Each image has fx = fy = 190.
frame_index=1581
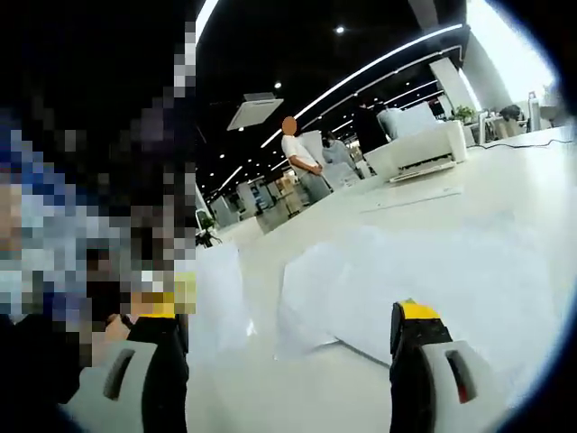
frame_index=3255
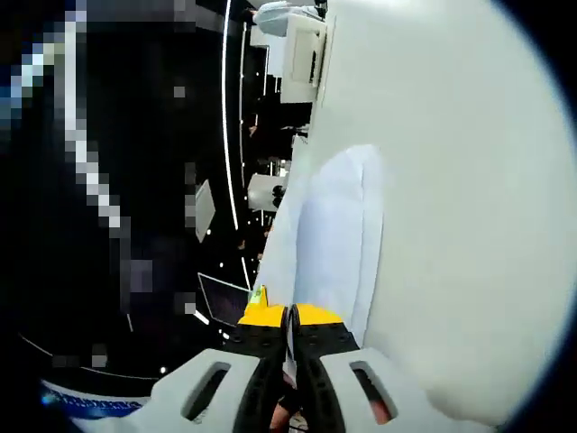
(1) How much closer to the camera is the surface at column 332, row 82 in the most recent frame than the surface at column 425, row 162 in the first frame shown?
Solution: 0.277m
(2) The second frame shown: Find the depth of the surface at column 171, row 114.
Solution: 2.309m
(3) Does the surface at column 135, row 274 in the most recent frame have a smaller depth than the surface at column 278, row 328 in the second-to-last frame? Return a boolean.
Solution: false
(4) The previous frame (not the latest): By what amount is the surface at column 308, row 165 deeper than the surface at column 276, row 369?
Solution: 1.997m
